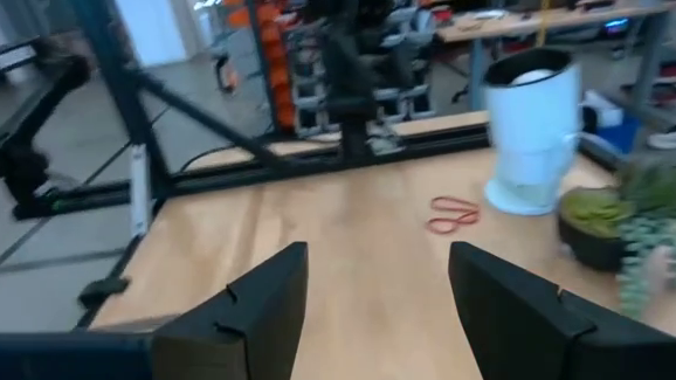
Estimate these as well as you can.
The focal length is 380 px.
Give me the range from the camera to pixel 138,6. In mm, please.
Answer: 4894 millimetres
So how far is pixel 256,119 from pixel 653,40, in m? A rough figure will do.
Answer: 2.75 metres
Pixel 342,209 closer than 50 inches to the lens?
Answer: yes
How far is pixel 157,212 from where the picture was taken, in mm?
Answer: 651 millimetres
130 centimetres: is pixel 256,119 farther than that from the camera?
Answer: yes
